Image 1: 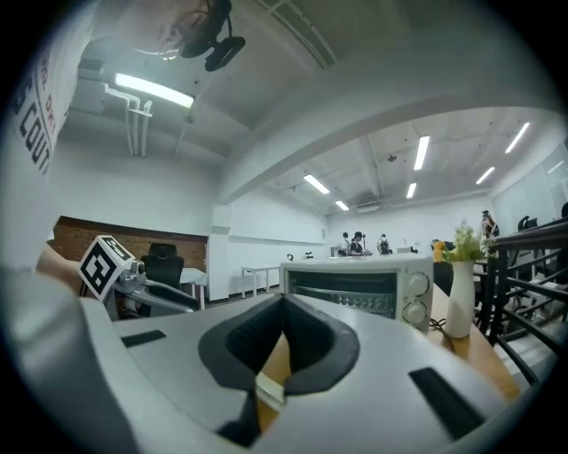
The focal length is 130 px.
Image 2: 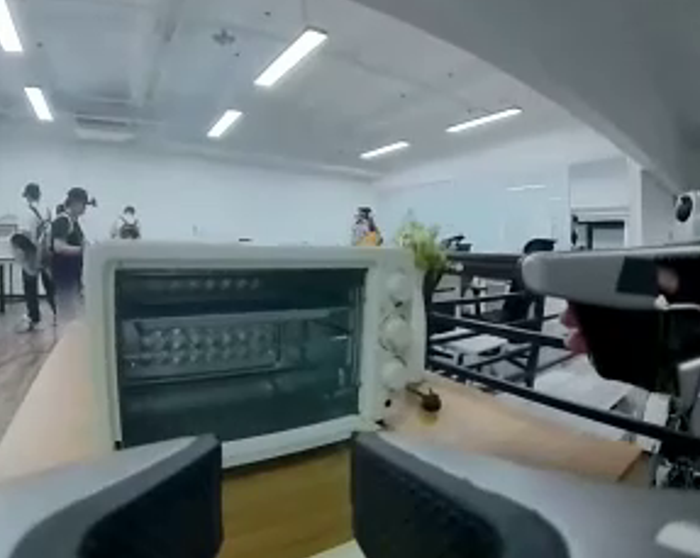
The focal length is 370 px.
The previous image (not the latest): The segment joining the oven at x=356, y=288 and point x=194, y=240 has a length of 3.1m.
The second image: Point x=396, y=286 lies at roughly 0.5m from the camera.
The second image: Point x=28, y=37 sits 2.8m from the camera.
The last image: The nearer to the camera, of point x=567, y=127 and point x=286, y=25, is point x=286, y=25.
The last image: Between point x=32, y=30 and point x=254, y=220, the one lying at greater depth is point x=254, y=220.
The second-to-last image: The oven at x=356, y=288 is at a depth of 0.3m.
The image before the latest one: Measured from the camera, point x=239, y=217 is 3.3m away.
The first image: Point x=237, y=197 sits 2.5m from the camera.
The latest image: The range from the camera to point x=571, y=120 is 5.3m.
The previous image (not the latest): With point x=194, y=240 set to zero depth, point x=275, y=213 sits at 1.7m.
